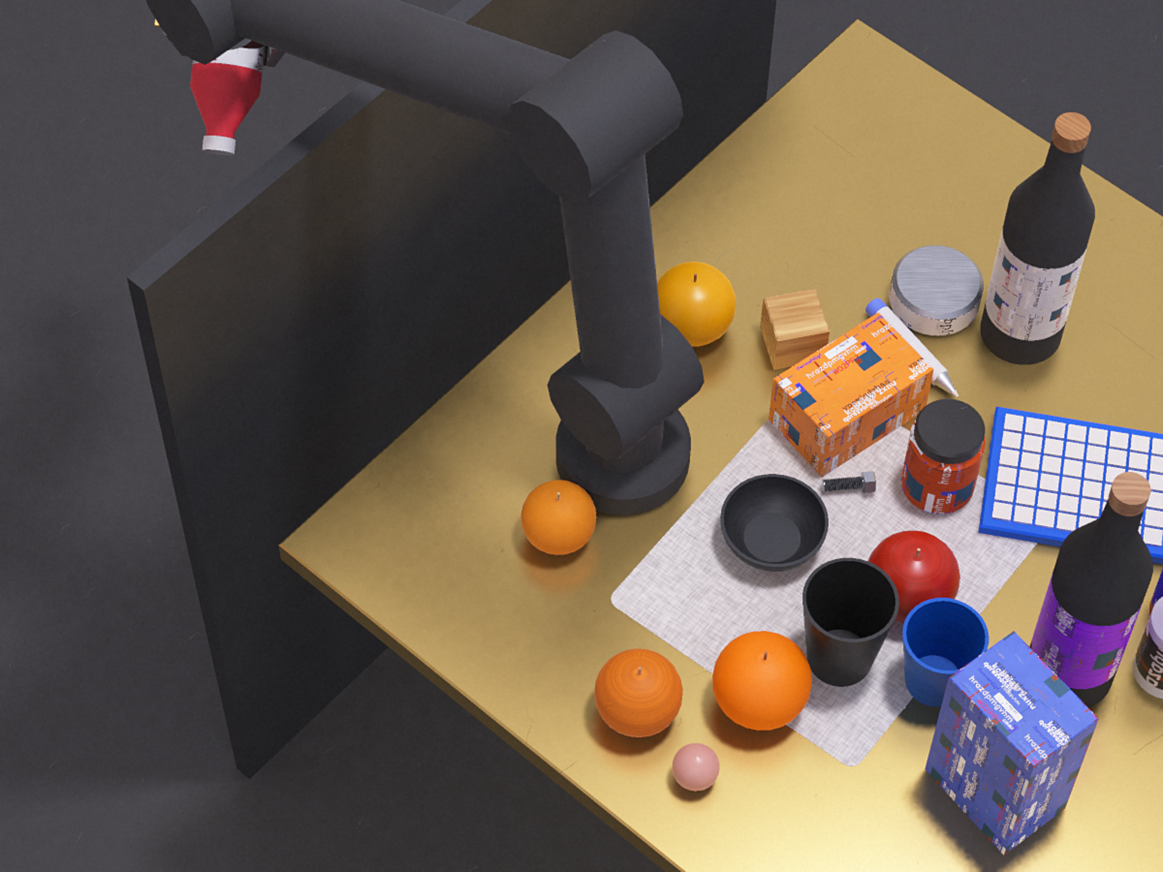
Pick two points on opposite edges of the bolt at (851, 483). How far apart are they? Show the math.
Actual size ≈ 4.8 cm
Endpoints: (822, 487), (876, 481)
Size in pixels = √((876 − 822)² + (487 − 481)²) = 54 px
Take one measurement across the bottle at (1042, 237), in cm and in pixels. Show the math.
Actual size ≈ 7.5 cm
Endpoints: (1002, 227), (1085, 248)
Size in pixels = √((1085 − 1002)² + (248 − 227)²) = 86 px
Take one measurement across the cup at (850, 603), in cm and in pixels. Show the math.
Actual size ≈ 11.2 cm
Endpoints: (850, 558), (850, 684)
Size in pixels = 684 − 558 = 126 px
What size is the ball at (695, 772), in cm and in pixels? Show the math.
Actual size ≈ 3.8 cm
Endpoints: (695, 743), (695, 790)
Size in pixels = 790 − 743 = 47 px
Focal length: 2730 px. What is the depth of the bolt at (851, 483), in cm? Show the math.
Distance from the camera = focal length × actual size / size in pixels = 2730 × 4.8 / 54 = 242.7 cm
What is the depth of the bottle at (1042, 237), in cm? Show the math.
Distance from the camera = focal length × actual size / size in pixels = 2730 × 7.5 / 86 = 238.1 cm
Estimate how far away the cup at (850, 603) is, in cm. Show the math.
Distance from the camera = focal length × actual size / size in pixels = 2730 × 11.2 / 126 = 242.7 cm
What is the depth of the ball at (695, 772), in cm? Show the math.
Distance from the camera = focal length × actual size / size in pixels = 2730 × 3.8 / 47 = 220.7 cm
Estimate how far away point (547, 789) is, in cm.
295.7
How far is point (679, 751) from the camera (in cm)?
226.7
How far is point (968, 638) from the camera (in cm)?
230.7
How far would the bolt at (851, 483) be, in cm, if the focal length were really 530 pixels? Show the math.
Distance from the camera = focal length × actual size / size in pixels = 530 × 4.8 / 54 = 47.1 cm
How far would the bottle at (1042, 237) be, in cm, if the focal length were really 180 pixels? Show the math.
Distance from the camera = focal length × actual size / size in pixels = 180 × 7.5 / 86 = 15.7 cm
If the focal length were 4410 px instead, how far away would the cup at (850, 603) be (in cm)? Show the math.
Distance from the camera = focal length × actual size / size in pixels = 4410 × 11.2 / 126 = 392.0 cm
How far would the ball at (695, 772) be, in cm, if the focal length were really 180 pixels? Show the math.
Distance from the camera = focal length × actual size / size in pixels = 180 × 3.8 / 47 = 14.6 cm
